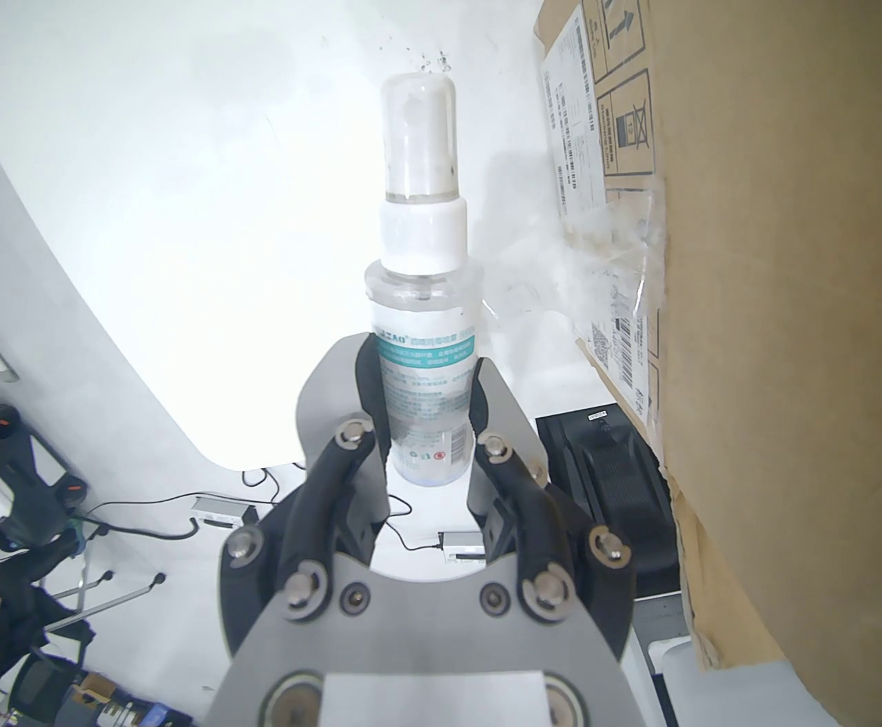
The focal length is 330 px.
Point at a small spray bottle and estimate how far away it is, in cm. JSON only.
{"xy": [424, 283], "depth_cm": 9.7}
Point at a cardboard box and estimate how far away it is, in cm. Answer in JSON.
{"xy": [763, 120], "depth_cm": 6.2}
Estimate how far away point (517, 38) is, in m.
0.204
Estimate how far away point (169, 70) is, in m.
0.225
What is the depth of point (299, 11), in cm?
20.5
